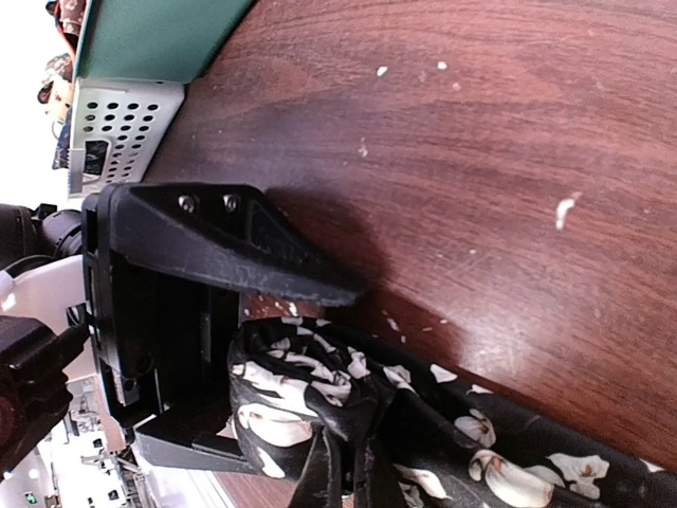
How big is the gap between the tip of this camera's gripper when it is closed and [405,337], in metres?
0.035

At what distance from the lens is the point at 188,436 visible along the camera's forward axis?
11.5cm

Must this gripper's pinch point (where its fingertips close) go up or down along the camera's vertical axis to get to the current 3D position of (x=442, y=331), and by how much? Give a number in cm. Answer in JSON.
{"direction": "up", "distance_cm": 3.4}

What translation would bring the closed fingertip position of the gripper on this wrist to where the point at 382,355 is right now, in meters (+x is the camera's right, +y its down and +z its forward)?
(0.009, -0.025, 0.006)

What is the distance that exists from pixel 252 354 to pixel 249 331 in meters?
0.010

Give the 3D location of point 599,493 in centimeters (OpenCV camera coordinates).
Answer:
(5.2, 4.9, 4.8)

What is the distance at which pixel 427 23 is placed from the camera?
0.280ft

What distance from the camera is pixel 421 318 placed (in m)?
0.093

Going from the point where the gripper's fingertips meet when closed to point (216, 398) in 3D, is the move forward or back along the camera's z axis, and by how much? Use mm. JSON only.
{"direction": "forward", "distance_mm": 47}

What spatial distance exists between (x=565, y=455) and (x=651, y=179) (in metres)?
0.058

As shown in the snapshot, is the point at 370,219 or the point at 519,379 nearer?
the point at 519,379

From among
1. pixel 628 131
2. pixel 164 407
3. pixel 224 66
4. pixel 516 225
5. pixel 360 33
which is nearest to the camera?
pixel 628 131

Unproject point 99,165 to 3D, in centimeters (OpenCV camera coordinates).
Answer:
(-22.0, -7.8, 26.7)

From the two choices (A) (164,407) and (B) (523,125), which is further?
(A) (164,407)

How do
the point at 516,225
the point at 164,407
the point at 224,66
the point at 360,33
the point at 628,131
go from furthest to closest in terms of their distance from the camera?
the point at 224,66 → the point at 164,407 → the point at 360,33 → the point at 516,225 → the point at 628,131

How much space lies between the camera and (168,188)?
0.101m

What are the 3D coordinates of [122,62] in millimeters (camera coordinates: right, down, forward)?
(-126, -108, 158)

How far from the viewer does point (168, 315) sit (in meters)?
0.124

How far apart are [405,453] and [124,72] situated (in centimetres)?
23.1

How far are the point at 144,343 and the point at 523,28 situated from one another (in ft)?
0.501

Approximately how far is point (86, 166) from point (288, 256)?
262mm

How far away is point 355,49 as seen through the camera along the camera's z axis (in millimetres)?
106

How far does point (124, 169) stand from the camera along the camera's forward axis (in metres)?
0.296

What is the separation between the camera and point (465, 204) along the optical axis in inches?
3.25

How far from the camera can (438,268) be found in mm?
89

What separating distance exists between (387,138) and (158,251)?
74 mm

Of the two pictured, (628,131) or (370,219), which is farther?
(370,219)
